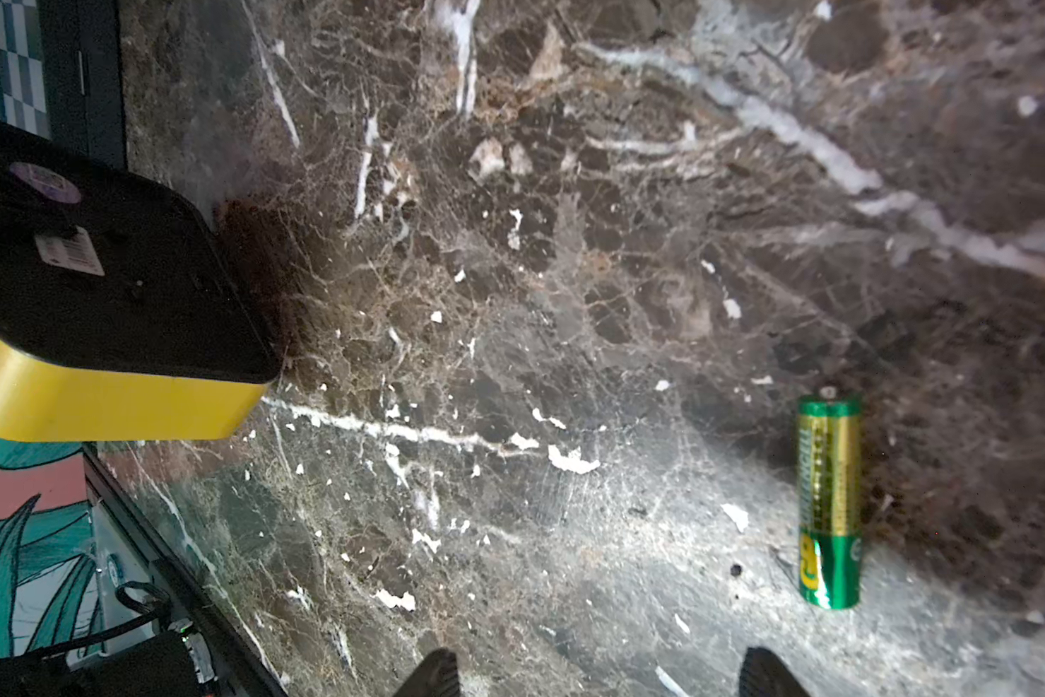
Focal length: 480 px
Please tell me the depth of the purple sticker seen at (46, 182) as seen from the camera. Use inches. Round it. 8 in
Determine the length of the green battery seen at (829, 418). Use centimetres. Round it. 5 cm
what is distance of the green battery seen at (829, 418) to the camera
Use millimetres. 108 mm
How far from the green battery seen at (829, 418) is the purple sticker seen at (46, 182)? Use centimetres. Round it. 32 cm
